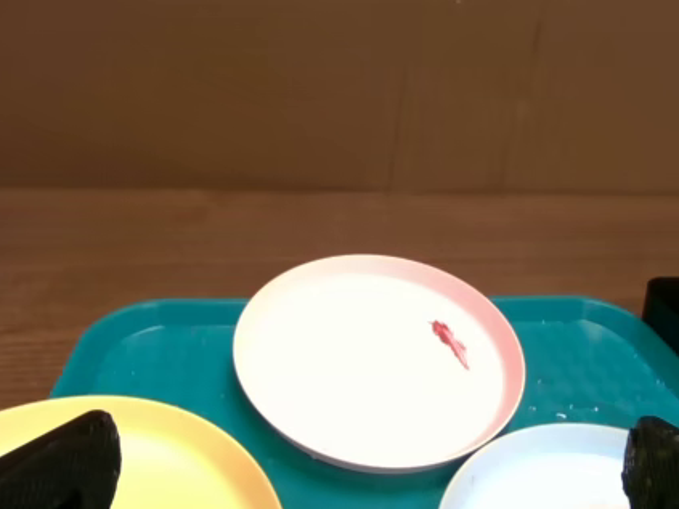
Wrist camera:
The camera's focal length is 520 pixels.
The distance between the camera and the surface at (145,402) comes out to 10.6 in.
The distance between the lens and the surface at (74,71) is 21.5 in.
Of the surface at (495,15) and the surface at (16,411), the camera is farther from the surface at (495,15).
Checking the surface at (448,387) against the surface at (215,498), the farther from the camera turns out to be the surface at (448,387).
